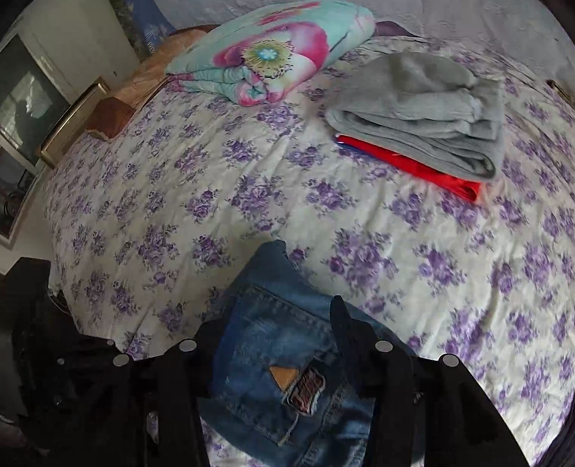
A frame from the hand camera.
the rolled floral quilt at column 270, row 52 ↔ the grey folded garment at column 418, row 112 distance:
27.1 cm
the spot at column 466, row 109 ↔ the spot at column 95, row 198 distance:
67.4 cm
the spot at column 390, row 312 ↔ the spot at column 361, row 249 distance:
7.7 cm
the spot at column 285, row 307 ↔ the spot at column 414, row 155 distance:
23.6 cm
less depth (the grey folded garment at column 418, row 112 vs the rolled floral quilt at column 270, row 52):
The grey folded garment
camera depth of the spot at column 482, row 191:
23.8 cm
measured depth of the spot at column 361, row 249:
25.1 cm
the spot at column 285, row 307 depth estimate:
19.1 cm
